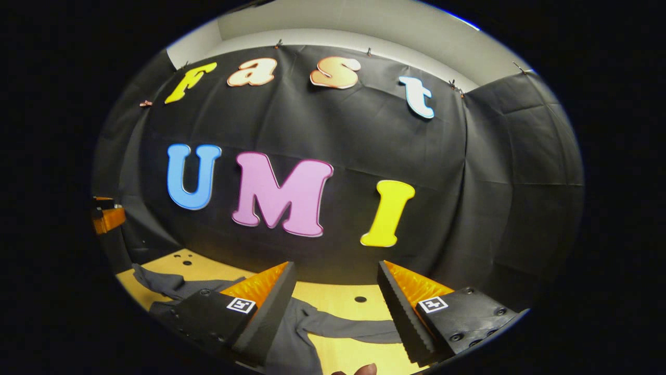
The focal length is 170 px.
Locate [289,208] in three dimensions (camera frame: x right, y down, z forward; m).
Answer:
(-0.159, 0.068, 0.576)

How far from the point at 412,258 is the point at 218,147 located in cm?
99.7

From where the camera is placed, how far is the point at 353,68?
0.563 meters

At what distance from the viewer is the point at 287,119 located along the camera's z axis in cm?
55.0

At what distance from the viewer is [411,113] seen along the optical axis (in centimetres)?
60.5

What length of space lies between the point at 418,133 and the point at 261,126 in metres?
0.643

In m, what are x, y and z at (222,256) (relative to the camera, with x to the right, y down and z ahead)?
(-0.511, 0.338, 0.586)

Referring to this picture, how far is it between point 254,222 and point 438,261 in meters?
0.838

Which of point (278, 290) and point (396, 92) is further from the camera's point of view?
point (396, 92)

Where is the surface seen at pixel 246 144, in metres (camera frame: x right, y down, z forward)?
(-0.326, -0.202, 0.538)

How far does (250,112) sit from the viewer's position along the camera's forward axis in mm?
518

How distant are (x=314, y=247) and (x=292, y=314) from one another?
0.314m

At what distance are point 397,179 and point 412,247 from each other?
1.167 ft

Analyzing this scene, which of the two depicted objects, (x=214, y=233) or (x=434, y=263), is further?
(x=434, y=263)

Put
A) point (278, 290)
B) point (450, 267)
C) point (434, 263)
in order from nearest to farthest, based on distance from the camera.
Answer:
1. point (278, 290)
2. point (450, 267)
3. point (434, 263)

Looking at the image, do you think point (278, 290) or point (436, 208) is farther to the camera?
point (436, 208)

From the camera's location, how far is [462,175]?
2.136 feet

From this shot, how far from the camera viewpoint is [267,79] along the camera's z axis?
51.4 centimetres

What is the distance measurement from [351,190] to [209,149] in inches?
22.96

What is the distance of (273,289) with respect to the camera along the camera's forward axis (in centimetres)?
8.6

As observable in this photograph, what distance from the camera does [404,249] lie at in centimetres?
65.4

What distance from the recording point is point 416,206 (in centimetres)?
63.4

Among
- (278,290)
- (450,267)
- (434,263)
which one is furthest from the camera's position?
(434,263)
